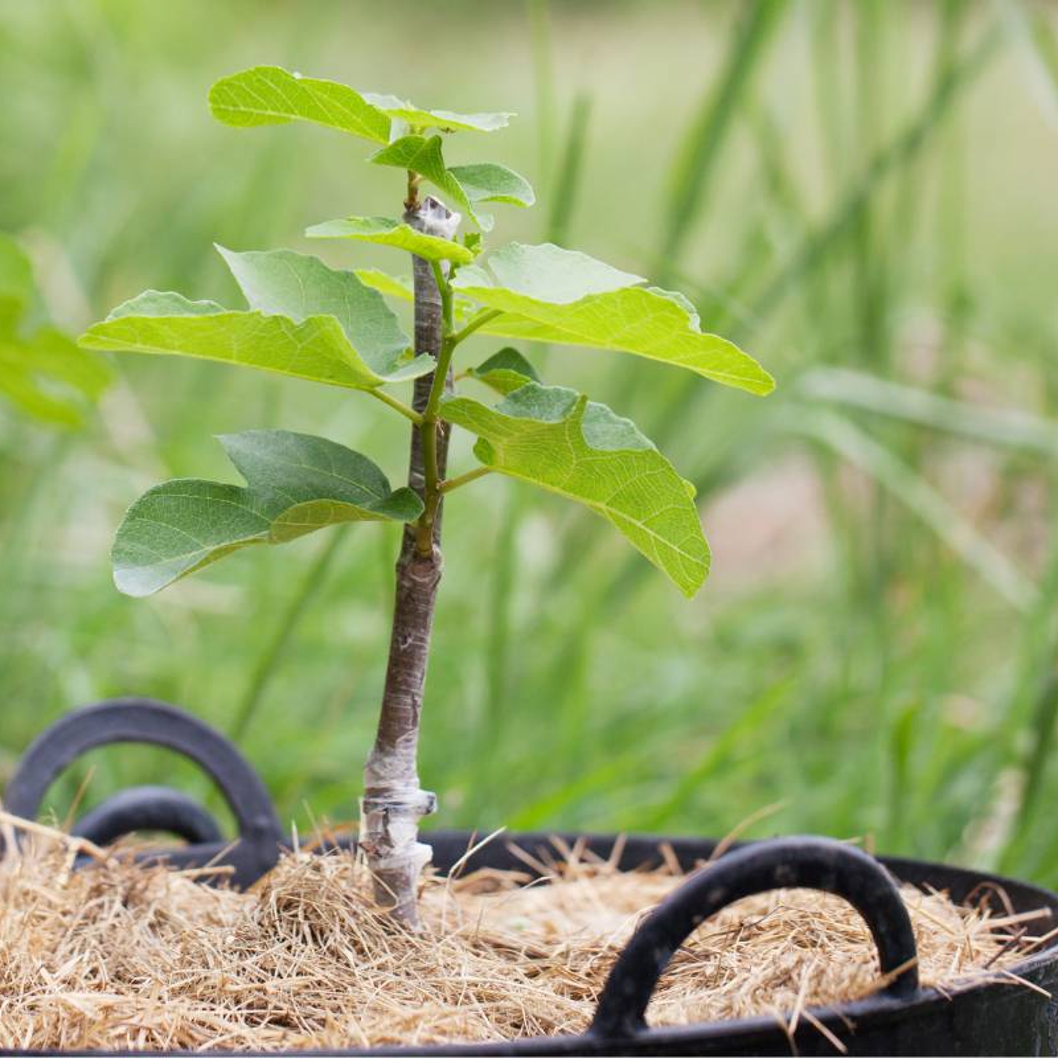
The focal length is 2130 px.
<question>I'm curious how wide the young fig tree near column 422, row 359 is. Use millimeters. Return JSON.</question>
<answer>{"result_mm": 283}</answer>
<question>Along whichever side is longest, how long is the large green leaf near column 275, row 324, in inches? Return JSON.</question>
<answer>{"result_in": 5.4}</answer>
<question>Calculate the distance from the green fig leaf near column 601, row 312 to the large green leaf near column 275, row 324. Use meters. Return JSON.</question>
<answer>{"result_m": 0.127}</answer>
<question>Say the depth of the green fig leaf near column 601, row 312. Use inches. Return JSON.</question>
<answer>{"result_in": 32.3}</answer>
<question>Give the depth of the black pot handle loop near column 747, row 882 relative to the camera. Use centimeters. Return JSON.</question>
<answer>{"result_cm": 79.9}</answer>
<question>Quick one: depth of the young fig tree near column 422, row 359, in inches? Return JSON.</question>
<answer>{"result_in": 33.9}</answer>
